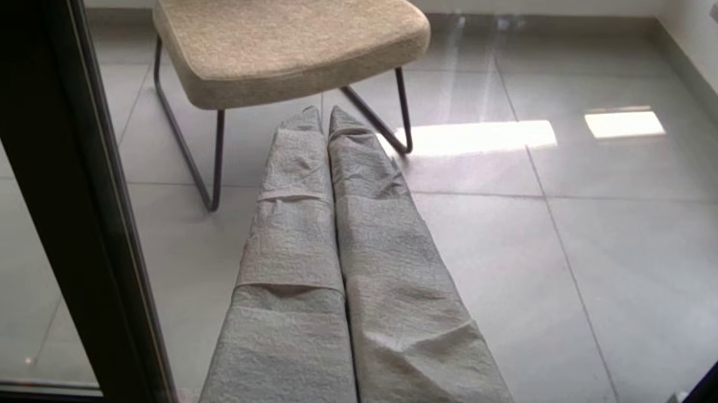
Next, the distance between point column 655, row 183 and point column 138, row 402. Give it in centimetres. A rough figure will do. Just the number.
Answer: 138
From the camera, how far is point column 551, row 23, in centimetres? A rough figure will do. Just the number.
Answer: 220
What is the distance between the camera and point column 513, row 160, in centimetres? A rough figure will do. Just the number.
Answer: 175
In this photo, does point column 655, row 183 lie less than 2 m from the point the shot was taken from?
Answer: yes
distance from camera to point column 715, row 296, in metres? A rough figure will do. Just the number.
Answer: 1.48
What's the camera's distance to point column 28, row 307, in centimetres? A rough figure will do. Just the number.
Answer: 131
